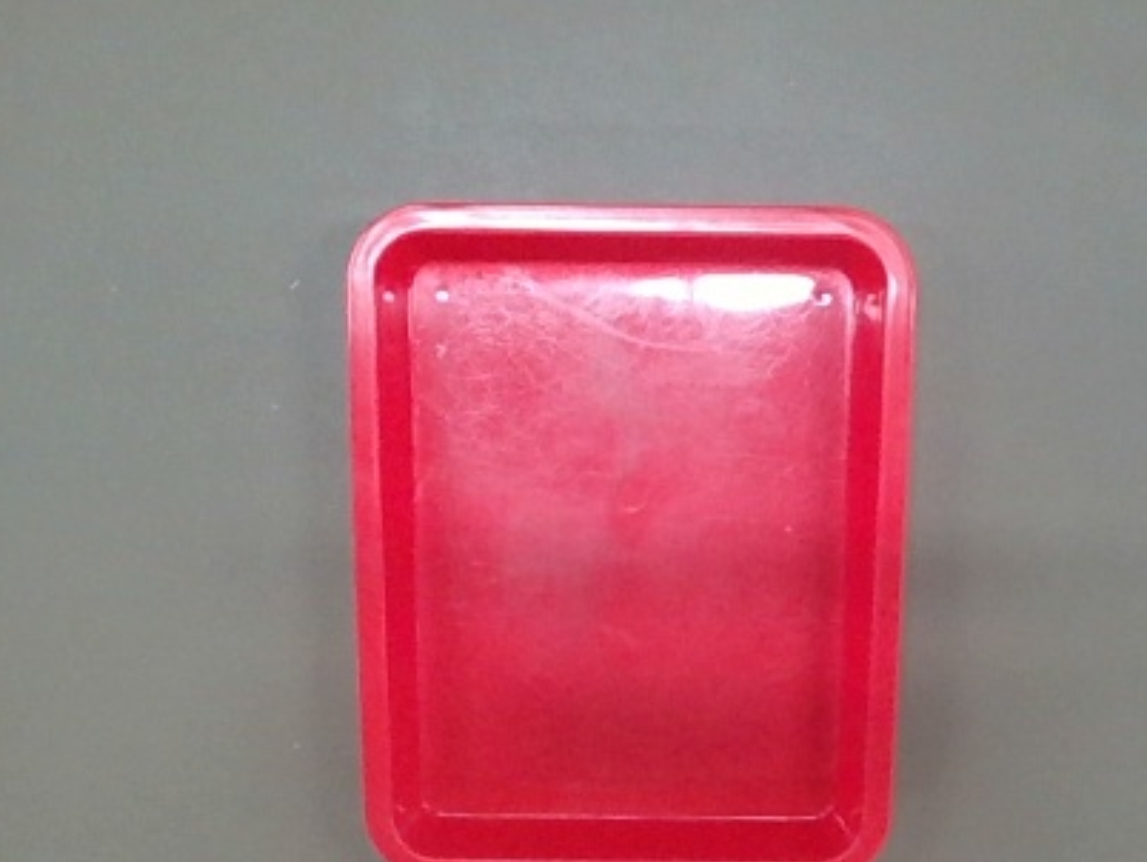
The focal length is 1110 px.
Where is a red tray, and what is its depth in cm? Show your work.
Location: (631, 415)
Opposite edges: (358, 542), (903, 547)
Span in pixels = √((903 − 358)² + (547 − 542)²) = 545 px
Real span ≈ 26.2 cm
Distance from the camera = focal length × real span ÷ span in pixels = 1110 × 26.2 ÷ 545 = 53.4 cm
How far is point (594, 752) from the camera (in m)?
0.576
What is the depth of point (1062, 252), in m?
0.536
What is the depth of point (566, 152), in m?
0.529
